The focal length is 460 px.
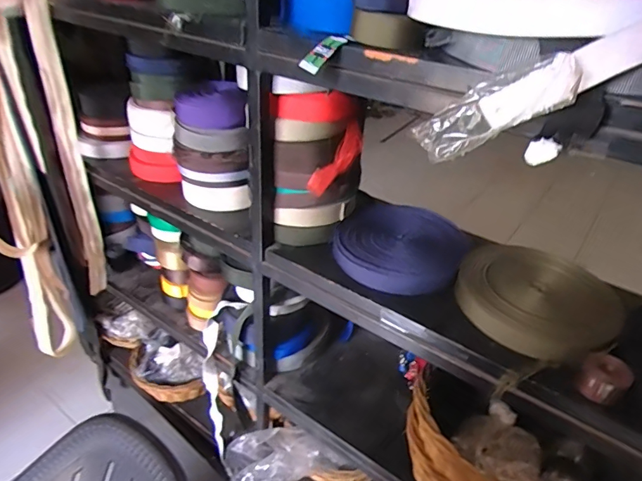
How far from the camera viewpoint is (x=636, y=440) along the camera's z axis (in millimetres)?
408

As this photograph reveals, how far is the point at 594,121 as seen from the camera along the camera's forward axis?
310 mm

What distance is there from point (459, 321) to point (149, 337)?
29.91 inches

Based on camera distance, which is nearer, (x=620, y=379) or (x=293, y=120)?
(x=620, y=379)

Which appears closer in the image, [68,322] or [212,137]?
[212,137]

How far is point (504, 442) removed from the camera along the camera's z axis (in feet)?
1.800

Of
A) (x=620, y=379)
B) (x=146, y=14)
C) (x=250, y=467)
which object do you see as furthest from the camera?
(x=250, y=467)

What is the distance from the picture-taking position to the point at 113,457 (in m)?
0.939

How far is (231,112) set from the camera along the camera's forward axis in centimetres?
62.8

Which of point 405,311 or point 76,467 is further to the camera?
point 76,467

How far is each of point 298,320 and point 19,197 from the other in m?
0.558

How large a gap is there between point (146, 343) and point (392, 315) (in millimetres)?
688

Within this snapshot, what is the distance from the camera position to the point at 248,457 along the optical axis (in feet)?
2.425

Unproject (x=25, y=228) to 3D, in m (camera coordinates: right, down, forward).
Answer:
(-0.581, -0.024, 0.903)

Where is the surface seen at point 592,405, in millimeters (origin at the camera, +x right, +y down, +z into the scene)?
(253, 154, 428)

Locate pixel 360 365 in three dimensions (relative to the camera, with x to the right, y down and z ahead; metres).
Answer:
(0.070, 0.219, 0.804)

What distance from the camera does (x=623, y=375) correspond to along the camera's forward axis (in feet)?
1.395

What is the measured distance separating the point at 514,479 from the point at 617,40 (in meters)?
0.435

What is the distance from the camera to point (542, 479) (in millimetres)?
508

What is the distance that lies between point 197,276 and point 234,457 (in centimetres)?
30.7

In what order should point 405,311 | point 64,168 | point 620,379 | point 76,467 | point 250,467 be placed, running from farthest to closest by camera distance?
point 76,467
point 64,168
point 250,467
point 405,311
point 620,379

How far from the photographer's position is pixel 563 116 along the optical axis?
309 millimetres

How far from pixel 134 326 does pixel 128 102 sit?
516 millimetres
